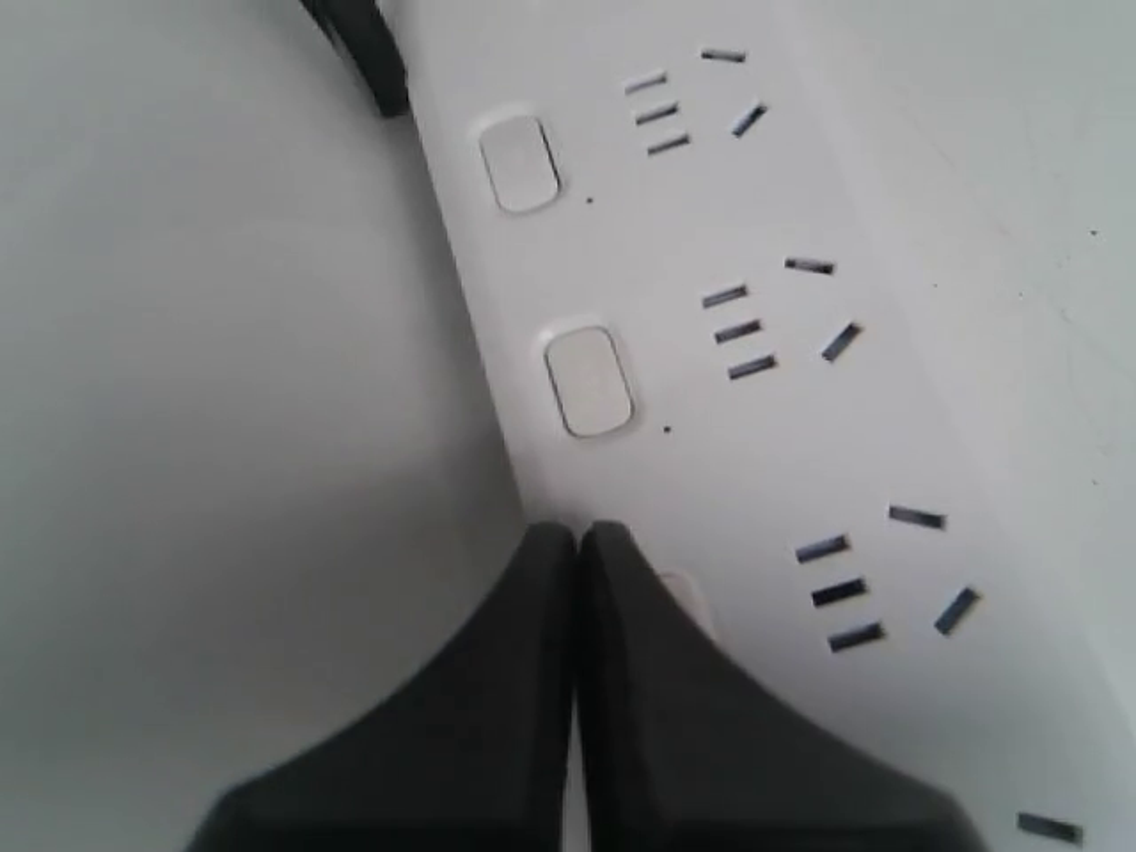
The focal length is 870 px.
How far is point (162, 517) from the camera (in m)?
0.162
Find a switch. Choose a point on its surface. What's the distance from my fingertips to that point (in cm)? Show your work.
Where the fingertips would meet: pixel (576, 636), depth ≈ 12.0 cm
Switch: pixel (515, 146), depth ≈ 14.8 cm
Forward = object depth - fingertip depth = 14.8 - 12.0 = 2.8 cm
Right of the fingertips ≈ -1.0 cm
Down from the fingertips ≈ -7.5 cm
Straight-line distance = √(forward² + right² + down²) = √(2.8² + (-1.0)² + (-7.5)²) = 8.1 cm
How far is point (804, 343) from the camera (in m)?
0.131
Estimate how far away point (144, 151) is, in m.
0.181
